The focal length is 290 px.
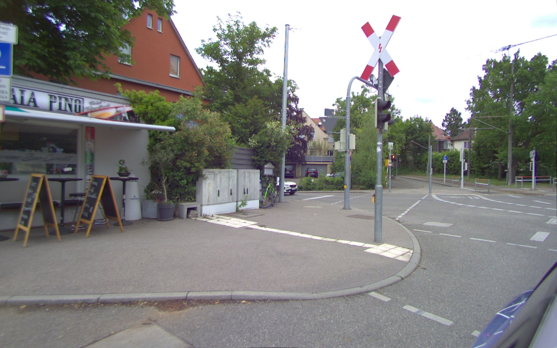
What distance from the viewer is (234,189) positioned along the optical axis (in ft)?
31.4

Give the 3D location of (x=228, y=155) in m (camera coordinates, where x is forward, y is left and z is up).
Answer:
(9.41, 1.52, 0.49)

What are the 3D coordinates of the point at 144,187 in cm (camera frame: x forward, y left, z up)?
(849, 385, -47)

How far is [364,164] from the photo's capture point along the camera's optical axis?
26568 millimetres

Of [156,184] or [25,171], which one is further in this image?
[156,184]

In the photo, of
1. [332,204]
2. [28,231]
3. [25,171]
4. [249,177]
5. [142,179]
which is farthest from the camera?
[332,204]

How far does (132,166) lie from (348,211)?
7.71 m

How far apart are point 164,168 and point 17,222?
132 inches

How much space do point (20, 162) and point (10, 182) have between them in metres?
0.47

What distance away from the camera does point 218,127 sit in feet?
28.8

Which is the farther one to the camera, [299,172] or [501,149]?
[299,172]

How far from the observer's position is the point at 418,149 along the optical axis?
6528 centimetres

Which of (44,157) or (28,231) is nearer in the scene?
(28,231)

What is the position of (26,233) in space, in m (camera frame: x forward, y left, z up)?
(5.97, 5.14, -1.24)

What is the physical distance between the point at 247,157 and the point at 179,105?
3812mm

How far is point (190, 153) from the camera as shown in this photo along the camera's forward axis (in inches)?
314

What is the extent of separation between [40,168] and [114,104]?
2.28 m

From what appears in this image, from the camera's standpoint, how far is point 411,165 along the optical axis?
228 ft

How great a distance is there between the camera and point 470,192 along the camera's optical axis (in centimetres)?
2045

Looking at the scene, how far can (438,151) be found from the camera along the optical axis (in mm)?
58732

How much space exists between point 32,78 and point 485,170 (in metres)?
50.6

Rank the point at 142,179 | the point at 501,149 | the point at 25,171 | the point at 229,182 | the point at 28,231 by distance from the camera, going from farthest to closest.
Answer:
the point at 501,149 > the point at 229,182 > the point at 142,179 > the point at 25,171 > the point at 28,231

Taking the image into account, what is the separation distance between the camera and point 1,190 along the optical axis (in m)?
6.26
